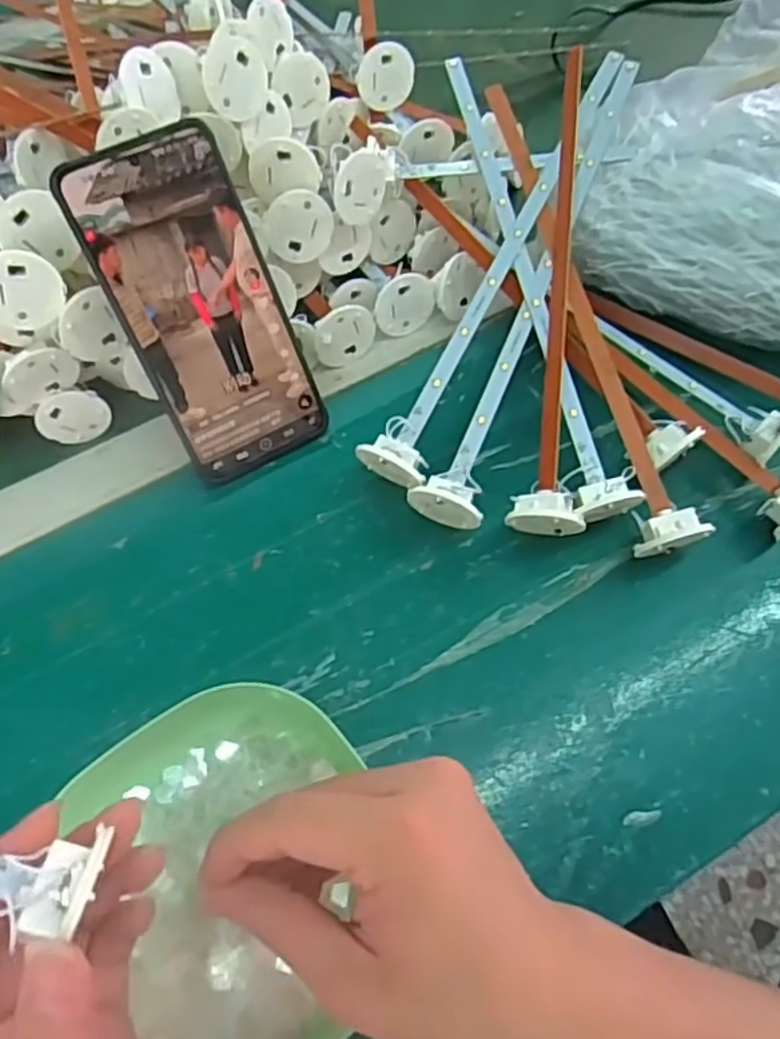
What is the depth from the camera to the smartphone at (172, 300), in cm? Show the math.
Opposite edges: (122, 143), (273, 461)
True span across the view ≈ 17.7 cm
Apparent span = sqrt((273 - 122)^2 + (461 - 143)^2) = 352 px
Focal length ≈ 750 px
Distance = focal length * true span / apparent span = 750 * 17.7 / 352 = 37.7 cm
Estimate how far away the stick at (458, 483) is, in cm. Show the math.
Opposite edges: (607, 58), (616, 514)
True span across the view ≈ 24.8 cm
Apparent span = sqrt((616 - 607)^2 + (514 - 58)^2) = 456 px
Distance = focal length * true span / apparent span = 750 * 24.8 / 456 = 40.8 cm
